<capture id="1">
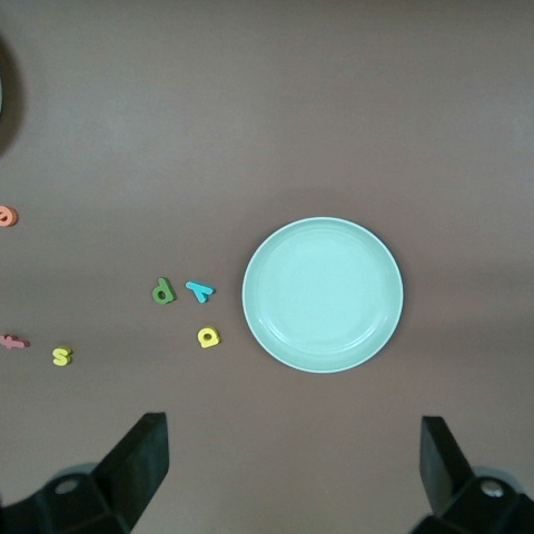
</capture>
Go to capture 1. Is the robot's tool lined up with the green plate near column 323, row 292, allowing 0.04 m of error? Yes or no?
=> yes
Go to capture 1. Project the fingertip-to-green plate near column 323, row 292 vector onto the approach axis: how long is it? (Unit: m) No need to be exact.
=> 0.39
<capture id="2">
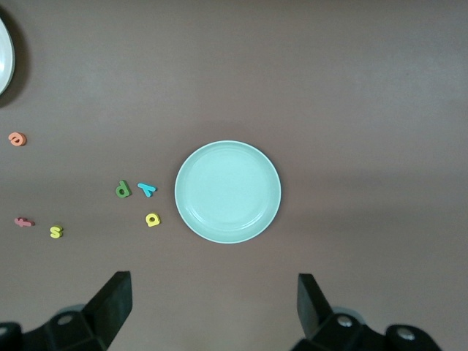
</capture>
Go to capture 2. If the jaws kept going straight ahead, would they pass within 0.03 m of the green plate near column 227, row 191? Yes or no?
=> yes
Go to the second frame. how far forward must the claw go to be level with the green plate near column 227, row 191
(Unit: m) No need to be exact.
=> 0.39
